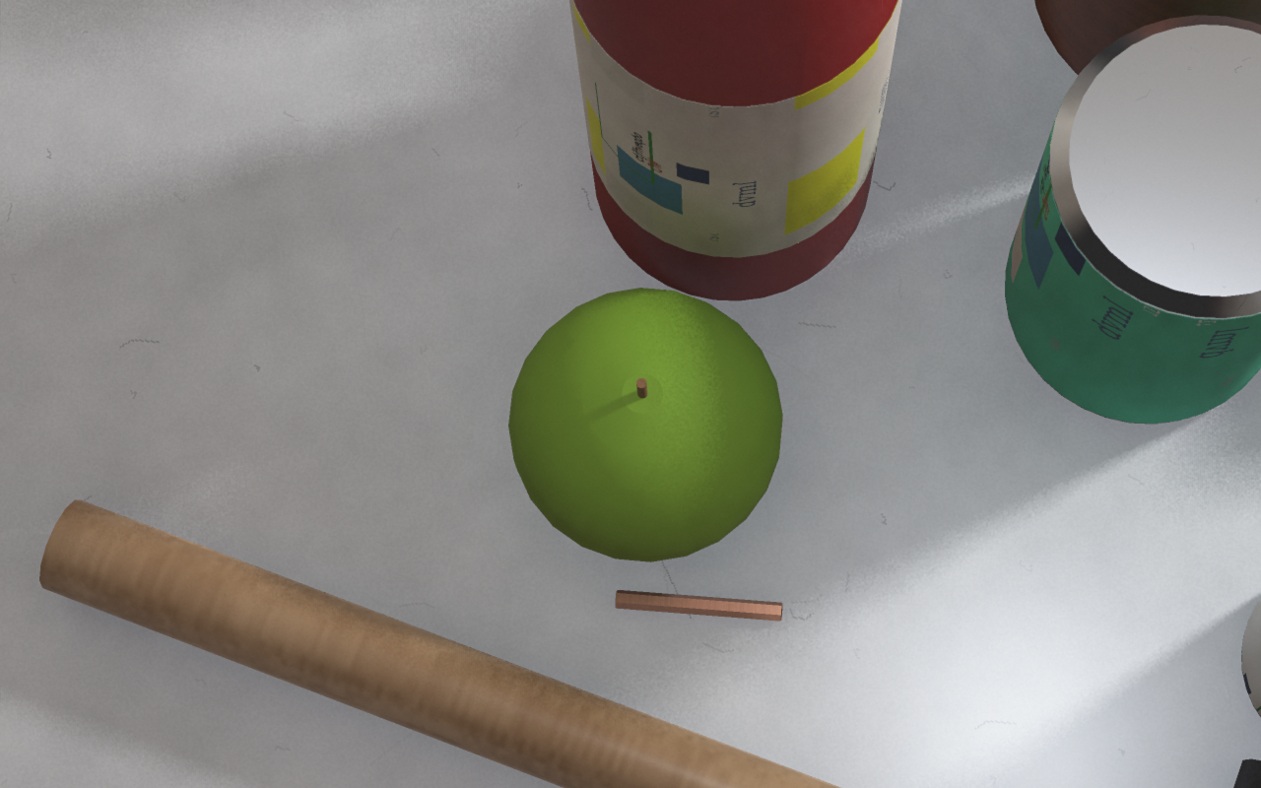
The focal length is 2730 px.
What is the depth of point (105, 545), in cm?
69.9
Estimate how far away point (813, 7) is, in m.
0.552
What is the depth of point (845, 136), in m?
0.639
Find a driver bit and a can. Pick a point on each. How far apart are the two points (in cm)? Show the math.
Driver bit: pixel (698, 605), depth: about 71.2 cm
Can: pixel (1148, 227), depth: about 62.3 cm
Difference across the image: about 13.7 cm
Depth difference = 71.2 - 62.3 = 8.9 cm
Straight-line distance = sqrt(difference across the image^2 + depth difference^2) = sqrt(13.7^2 + 8.9^2) = 16.3 cm
